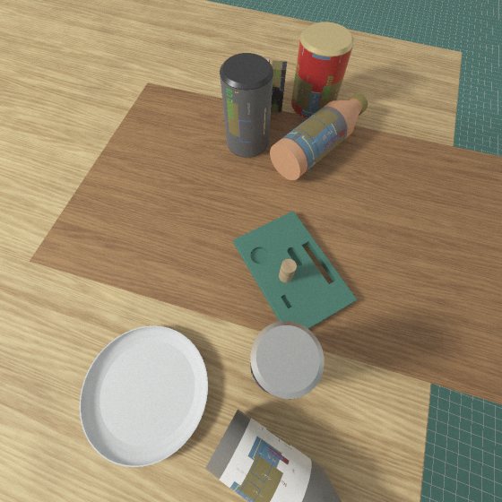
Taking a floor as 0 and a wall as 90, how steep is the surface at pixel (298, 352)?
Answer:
0 deg.
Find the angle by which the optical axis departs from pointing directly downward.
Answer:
25 deg.
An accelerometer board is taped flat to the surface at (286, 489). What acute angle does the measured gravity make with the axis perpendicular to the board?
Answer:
3 deg.
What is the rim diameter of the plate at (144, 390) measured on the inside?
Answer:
5.1 in.
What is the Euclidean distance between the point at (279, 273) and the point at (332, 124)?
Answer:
8.9 in.
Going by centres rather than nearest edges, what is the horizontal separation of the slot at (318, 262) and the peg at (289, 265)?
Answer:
1.8 in.
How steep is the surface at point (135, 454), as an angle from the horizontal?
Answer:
26 deg.
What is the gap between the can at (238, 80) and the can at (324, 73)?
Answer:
2.7 in.
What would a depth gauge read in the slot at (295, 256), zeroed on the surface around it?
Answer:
0.3 in.
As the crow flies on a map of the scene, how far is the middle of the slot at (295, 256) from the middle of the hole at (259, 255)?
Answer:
1.8 in.
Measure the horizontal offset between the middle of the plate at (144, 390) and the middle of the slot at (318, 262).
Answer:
9.6 in.
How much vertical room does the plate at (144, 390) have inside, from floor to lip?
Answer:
0.4 in.
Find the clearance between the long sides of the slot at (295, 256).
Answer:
0.4 in.
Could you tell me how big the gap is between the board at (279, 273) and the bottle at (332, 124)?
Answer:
2.0 in.
